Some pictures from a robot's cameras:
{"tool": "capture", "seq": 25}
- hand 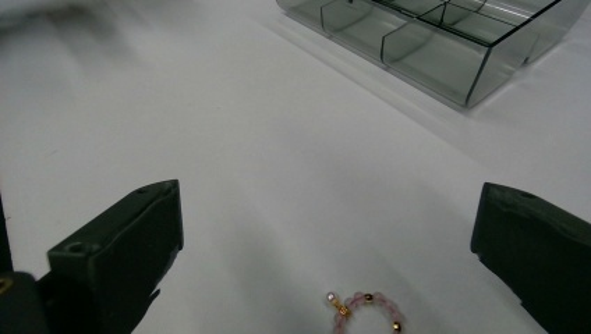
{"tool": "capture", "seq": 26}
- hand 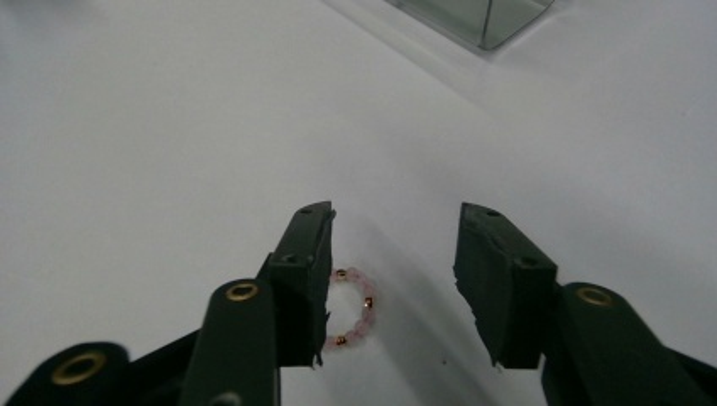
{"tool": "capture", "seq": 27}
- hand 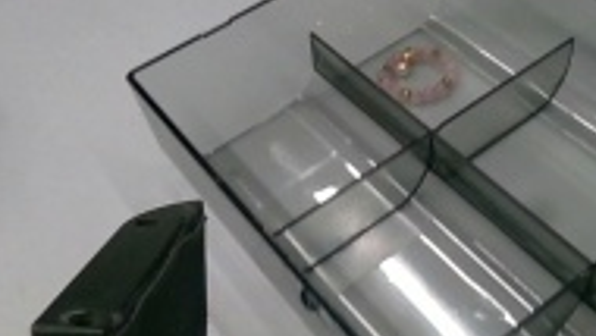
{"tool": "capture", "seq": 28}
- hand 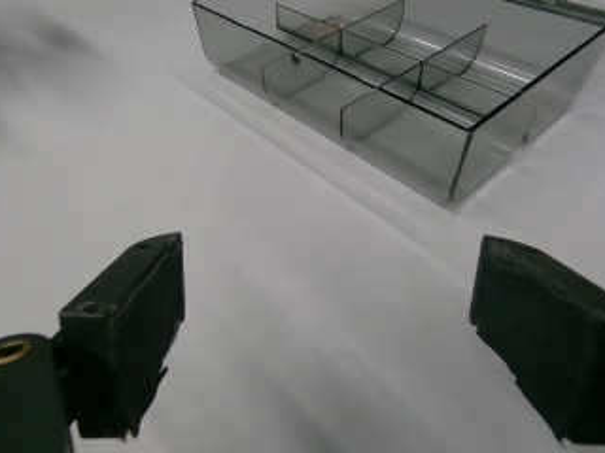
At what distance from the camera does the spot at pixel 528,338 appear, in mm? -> 82 mm
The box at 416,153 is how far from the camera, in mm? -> 171 mm
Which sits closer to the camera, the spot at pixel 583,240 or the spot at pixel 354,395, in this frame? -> the spot at pixel 354,395
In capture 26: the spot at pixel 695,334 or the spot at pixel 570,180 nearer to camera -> the spot at pixel 695,334
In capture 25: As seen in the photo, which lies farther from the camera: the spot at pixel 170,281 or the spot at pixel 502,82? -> the spot at pixel 502,82
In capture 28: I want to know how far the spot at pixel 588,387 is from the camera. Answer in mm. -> 68 mm
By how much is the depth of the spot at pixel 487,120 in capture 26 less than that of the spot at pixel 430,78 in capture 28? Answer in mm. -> 69 mm
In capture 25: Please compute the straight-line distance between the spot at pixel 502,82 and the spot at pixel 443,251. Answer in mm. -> 125 mm
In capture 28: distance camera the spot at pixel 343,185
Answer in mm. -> 195 mm
